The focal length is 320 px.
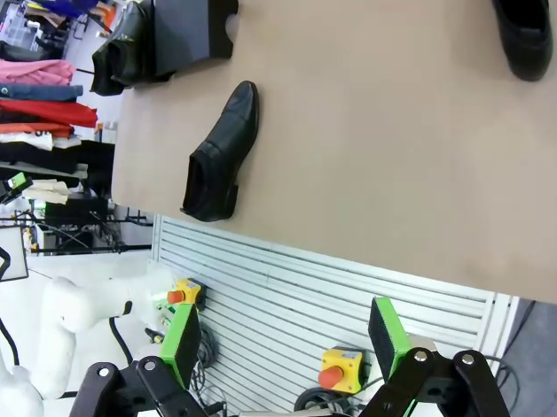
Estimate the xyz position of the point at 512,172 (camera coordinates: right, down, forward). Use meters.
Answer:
(0.296, -0.048, 0.331)

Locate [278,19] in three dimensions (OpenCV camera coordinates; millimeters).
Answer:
(1, -377, 562)

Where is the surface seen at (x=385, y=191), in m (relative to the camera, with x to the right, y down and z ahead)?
(0.152, -0.024, 0.440)

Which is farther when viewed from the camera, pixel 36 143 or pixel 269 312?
pixel 36 143

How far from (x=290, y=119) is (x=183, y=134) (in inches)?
12.42

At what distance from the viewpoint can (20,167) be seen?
4.708 feet

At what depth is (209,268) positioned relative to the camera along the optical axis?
877 mm

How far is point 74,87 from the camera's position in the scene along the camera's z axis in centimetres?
163.5

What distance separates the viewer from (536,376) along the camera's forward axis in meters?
0.84

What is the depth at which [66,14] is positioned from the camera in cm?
371.9

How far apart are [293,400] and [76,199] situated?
2.77 metres

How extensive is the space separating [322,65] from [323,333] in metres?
0.53

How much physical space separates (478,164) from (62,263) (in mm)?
1274

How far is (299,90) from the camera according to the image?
1.748 feet

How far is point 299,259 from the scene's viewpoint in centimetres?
69.1

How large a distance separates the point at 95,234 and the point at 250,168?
10.719 feet

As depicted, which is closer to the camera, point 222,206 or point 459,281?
point 459,281

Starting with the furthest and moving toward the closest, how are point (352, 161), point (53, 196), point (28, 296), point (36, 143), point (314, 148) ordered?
point (53, 196) → point (36, 143) → point (28, 296) → point (314, 148) → point (352, 161)

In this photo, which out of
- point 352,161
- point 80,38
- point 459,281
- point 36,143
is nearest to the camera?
point 459,281

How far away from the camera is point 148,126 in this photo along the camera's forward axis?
33.21 inches

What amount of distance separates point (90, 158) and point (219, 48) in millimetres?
1641

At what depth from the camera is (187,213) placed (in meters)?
0.58

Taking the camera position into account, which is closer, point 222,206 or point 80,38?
point 222,206
